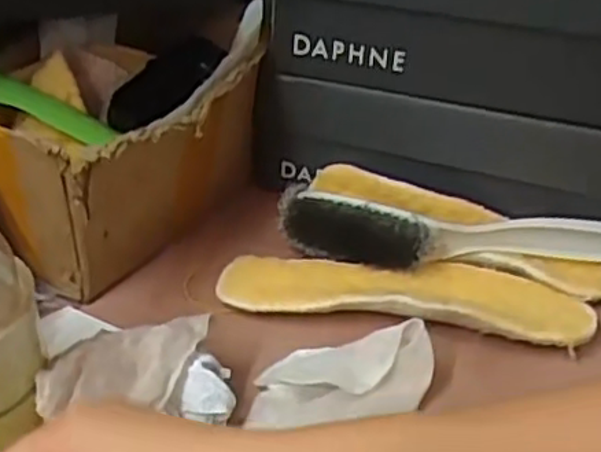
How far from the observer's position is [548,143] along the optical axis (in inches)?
20.47

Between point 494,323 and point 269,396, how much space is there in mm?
141

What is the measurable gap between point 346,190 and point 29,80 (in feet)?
0.733

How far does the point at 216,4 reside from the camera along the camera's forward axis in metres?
0.556

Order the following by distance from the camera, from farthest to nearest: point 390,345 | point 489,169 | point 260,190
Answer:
point 260,190 → point 489,169 → point 390,345

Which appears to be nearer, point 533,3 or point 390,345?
point 390,345

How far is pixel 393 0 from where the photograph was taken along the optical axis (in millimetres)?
498

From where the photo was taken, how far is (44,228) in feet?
1.499

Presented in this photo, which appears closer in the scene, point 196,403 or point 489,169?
point 196,403

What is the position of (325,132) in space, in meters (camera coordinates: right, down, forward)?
(0.017, -0.064, 0.563)

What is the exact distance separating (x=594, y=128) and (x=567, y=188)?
0.041m

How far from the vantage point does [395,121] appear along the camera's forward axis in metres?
0.544

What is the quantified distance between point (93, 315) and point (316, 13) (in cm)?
23.4

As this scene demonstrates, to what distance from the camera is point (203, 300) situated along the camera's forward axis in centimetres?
48.8

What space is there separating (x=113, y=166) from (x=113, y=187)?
0.016 m

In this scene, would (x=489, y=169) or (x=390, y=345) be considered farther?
(x=489, y=169)

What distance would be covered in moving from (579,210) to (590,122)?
5.6 centimetres

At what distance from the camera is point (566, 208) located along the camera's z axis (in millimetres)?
527

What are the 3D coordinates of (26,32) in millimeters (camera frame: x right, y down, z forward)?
(-178, -126, 519)

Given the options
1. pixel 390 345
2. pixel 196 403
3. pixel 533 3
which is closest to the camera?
pixel 196 403

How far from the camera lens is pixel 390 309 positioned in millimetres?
477

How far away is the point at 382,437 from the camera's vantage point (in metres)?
0.279

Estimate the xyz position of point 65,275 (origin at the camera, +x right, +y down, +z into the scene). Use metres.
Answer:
(-0.143, 0.030, 0.475)
